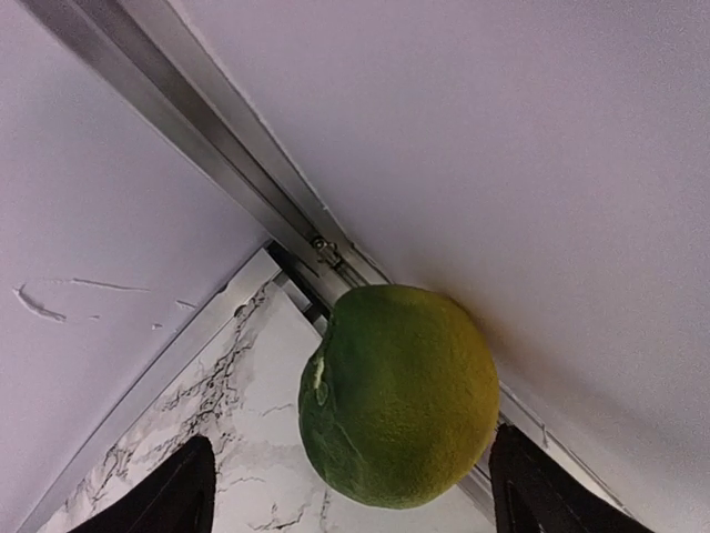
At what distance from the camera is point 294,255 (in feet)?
0.723

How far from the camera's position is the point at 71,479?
7.74 inches

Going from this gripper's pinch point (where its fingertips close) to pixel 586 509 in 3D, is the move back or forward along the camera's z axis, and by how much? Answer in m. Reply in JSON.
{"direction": "back", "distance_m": 0.040}

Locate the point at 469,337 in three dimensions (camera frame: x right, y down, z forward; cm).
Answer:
(3.6, 2.1, 10.6)

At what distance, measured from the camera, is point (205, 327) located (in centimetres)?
21.0

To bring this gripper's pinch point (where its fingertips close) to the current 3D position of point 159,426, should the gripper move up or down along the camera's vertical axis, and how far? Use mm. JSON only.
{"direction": "down", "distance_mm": 42}

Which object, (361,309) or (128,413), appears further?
(128,413)

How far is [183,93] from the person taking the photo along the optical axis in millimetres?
108

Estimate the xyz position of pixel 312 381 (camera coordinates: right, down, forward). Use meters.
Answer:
(-0.011, 0.038, 0.120)

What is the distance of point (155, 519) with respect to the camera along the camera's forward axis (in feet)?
0.199

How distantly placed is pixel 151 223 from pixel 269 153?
0.066 m

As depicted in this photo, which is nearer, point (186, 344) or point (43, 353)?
point (43, 353)

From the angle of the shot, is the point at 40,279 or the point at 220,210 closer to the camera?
the point at 40,279

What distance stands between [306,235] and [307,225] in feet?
0.033

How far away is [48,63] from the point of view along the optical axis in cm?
8.7

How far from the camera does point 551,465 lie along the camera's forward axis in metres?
0.070

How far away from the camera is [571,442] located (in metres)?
0.147

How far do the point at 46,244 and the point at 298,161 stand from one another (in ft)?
0.370

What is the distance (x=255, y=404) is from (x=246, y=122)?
0.129 m

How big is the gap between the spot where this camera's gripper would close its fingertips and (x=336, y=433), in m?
0.012

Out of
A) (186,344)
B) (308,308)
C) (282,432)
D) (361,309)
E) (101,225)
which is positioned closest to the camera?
(361,309)

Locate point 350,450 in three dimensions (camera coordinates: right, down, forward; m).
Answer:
(0.001, 0.054, 0.102)

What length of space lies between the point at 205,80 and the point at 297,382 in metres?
0.134

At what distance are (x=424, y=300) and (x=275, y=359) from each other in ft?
0.321

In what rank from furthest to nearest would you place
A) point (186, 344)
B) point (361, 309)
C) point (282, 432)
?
point (186, 344) > point (282, 432) > point (361, 309)

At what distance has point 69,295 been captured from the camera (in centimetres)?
14.8

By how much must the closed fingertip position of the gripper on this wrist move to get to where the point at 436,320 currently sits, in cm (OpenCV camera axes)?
(2.5, -3.6, 1.3)
